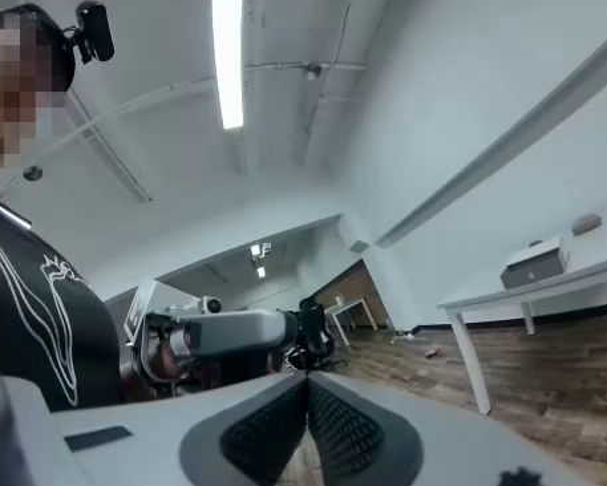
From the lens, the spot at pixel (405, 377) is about 1.42m away.
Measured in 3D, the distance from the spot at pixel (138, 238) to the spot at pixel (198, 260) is 1.00m.
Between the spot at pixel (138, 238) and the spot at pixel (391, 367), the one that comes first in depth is the spot at pixel (391, 367).
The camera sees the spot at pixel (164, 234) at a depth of 2.43m.
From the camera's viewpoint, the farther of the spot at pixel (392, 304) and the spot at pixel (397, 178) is the spot at pixel (392, 304).
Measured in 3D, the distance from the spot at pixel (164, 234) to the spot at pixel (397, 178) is 2.95m.
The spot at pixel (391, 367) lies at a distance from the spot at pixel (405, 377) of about 0.35m.
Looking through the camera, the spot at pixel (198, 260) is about 2.38m away.
